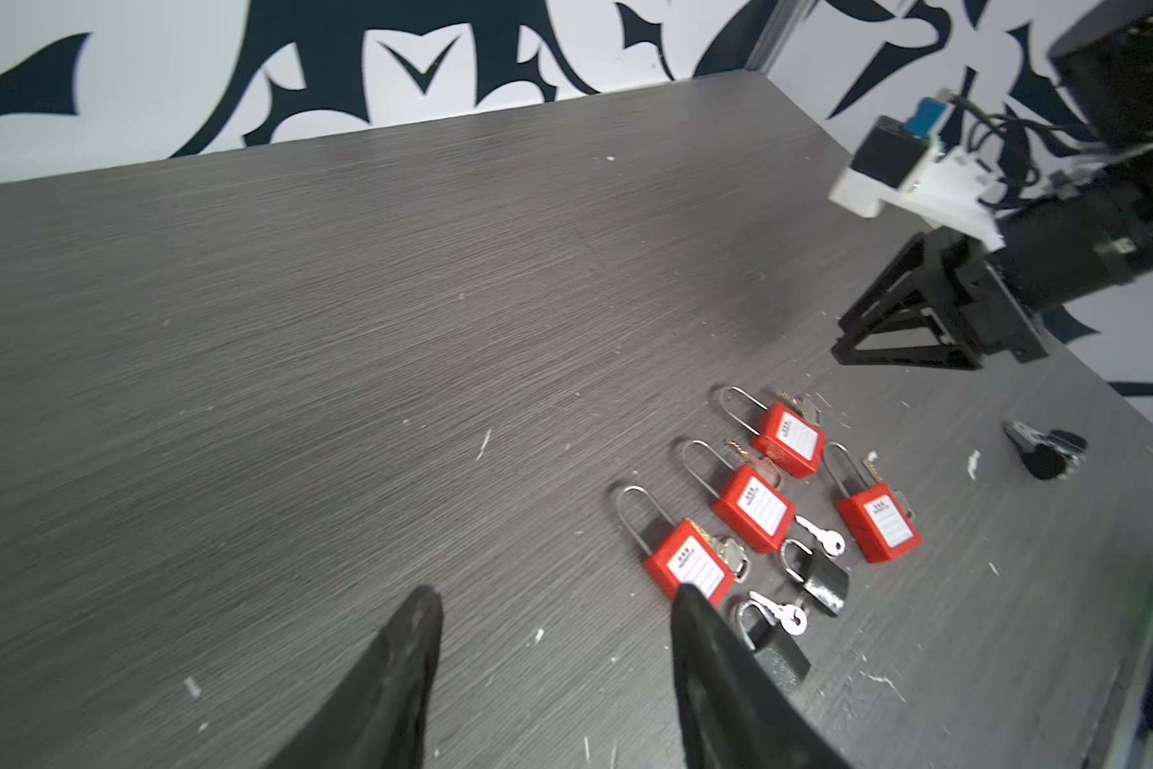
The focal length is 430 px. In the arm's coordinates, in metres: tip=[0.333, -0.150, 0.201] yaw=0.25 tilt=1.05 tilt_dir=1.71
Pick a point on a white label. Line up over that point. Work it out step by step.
White label: pixel (691, 563)
Spot straight below the gripper: (485, 648)
Error right in the image: about 0.129 m
Error up in the image: about 0.042 m
Image right, in the arm's axes = (cos(yaw), sin(yaw)) = (cos(0.25), sin(0.25)) = (0.969, 0.247)
Image up, in the arm's axes = (-sin(yaw), cos(yaw)) = (-0.247, 0.969)
Move = error right * image right + error up * image up = 0.129 * (0.969, 0.247) + 0.042 * (-0.247, 0.969) = (0.115, 0.073) m
Goal = tip + move = (0.333, -0.150) + (0.115, 0.073) = (0.448, -0.077) m
Length of the move = sqrt(0.115^2 + 0.073^2) = 0.136 m
Already lined up (within 0.02 m)? 0.136 >= 0.02, so no
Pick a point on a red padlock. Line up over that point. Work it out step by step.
Red padlock: pixel (751, 507)
Spot straight below the gripper: (485, 648)
Error right in the image: about 0.182 m
Error up in the image: about 0.078 m
Image right, in the arm's axes = (cos(yaw), sin(yaw)) = (cos(0.25), sin(0.25)) = (0.969, 0.247)
Image up, in the arm's axes = (-sin(yaw), cos(yaw)) = (-0.247, 0.969)
Move = error right * image right + error up * image up = 0.182 * (0.969, 0.247) + 0.078 * (-0.247, 0.969) = (0.157, 0.121) m
Goal = tip + move = (0.333, -0.150) + (0.157, 0.121) = (0.490, -0.029) m
Length of the move = sqrt(0.157^2 + 0.121^2) = 0.198 m
Already lined up (within 0.02 m)? 0.198 >= 0.02, so no
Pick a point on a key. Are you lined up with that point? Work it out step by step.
Key: pixel (833, 541)
Spot straight below the gripper: (485, 648)
Error right in the image: about 0.260 m
Error up in the image: about 0.063 m
Image right, in the arm's axes = (cos(yaw), sin(yaw)) = (cos(0.25), sin(0.25)) = (0.969, 0.247)
Image up, in the arm's axes = (-sin(yaw), cos(yaw)) = (-0.247, 0.969)
Move = error right * image right + error up * image up = 0.260 * (0.969, 0.247) + 0.063 * (-0.247, 0.969) = (0.236, 0.125) m
Goal = tip + move = (0.333, -0.150) + (0.236, 0.125) = (0.569, -0.025) m
Length of the move = sqrt(0.236^2 + 0.125^2) = 0.267 m
Lined up (within 0.02 m)? 0.267 >= 0.02, so no
